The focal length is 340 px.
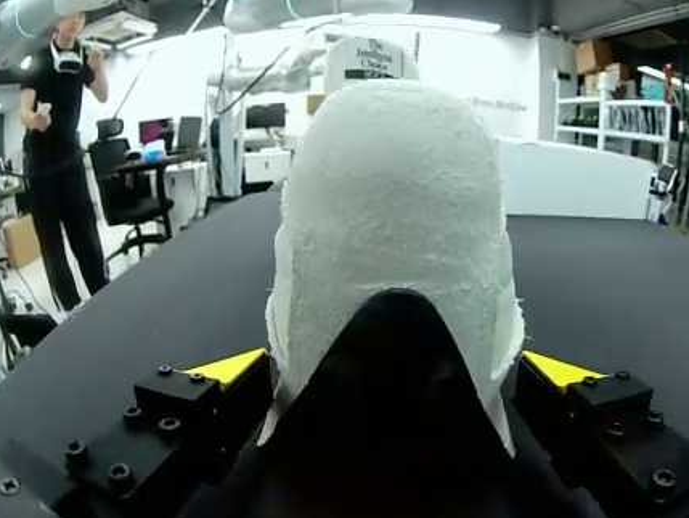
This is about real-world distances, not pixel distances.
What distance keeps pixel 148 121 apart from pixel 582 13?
21.024 feet

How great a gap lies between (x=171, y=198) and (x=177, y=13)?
3.699m

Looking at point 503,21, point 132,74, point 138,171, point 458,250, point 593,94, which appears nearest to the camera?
point 458,250

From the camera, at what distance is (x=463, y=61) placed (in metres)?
3.878

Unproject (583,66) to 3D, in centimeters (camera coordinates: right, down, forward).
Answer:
(320.5, -265.1, 326.0)

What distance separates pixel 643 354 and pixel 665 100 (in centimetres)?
345.1

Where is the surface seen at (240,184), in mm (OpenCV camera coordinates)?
(-690, -472, 2113)

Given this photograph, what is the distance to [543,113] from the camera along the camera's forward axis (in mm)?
3951

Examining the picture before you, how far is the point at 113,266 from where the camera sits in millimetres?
2216

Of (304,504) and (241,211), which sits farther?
(241,211)

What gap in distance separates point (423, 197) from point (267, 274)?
0.208 meters

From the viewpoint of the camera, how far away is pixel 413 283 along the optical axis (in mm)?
80

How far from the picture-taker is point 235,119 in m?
1.980

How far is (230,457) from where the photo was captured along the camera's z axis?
3.02 inches

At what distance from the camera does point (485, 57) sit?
12.533 ft

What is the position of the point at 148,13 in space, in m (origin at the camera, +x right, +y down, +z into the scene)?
(-3.258, -3.633, 3.598)

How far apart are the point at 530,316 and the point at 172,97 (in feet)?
17.914

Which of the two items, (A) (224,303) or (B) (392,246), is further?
(A) (224,303)

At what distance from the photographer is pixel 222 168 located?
2.067 m

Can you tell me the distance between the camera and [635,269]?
233 mm

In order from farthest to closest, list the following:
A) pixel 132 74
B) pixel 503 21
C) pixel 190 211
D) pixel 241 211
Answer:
1. pixel 132 74
2. pixel 503 21
3. pixel 190 211
4. pixel 241 211

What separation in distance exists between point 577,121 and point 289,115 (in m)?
4.032
